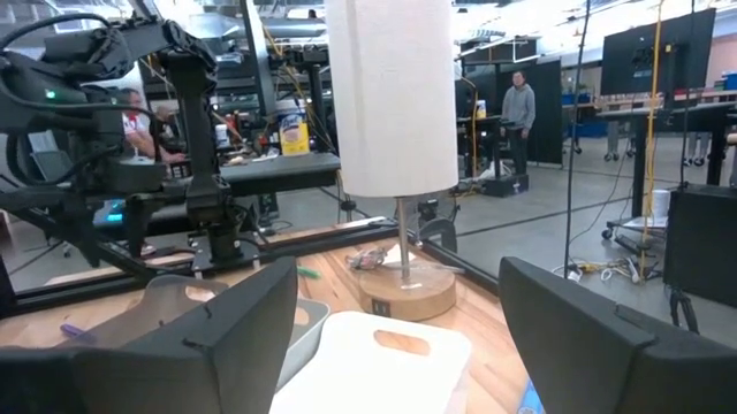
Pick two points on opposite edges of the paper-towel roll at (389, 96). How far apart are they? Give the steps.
Actual span ≈ 14.0 cm
Edges: (334, 99), (453, 94)
Span in the image = sqrt((453 - 334)^2 + (99 - 94)^2) = 119 px
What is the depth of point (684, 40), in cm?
227.5
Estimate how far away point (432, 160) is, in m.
0.43
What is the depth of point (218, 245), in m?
0.73
